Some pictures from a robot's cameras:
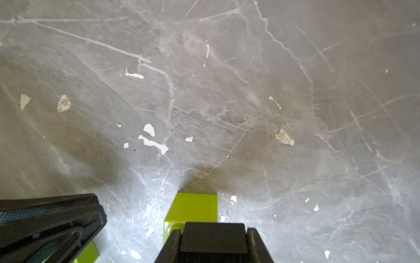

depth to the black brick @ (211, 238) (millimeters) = 81
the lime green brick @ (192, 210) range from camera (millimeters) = 123
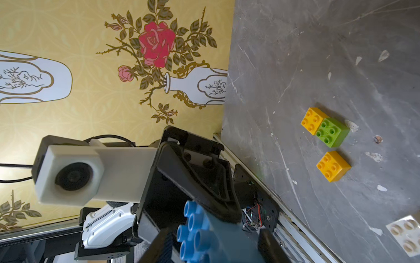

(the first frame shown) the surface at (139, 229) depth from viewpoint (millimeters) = 151
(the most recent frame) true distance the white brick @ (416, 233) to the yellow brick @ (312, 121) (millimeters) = 169
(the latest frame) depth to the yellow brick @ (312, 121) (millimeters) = 309
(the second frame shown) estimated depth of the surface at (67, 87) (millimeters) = 555
